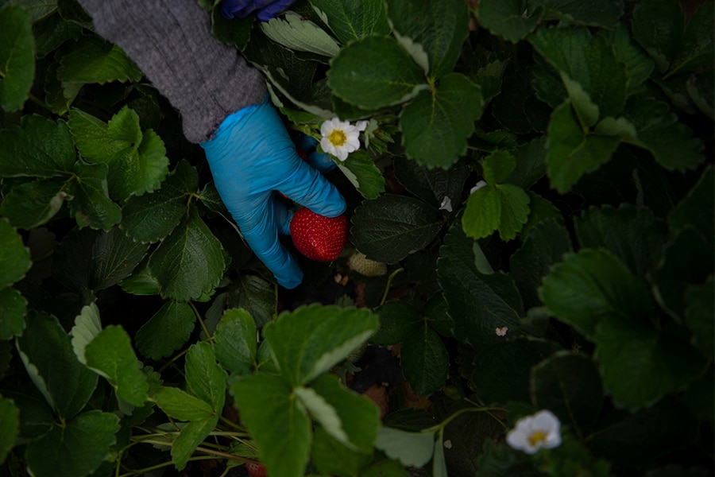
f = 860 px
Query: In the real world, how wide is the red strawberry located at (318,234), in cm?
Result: It's about 3.9cm across.
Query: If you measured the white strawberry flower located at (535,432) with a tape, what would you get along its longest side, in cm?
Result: About 3.6cm.
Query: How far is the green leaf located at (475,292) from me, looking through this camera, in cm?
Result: About 66.6cm.
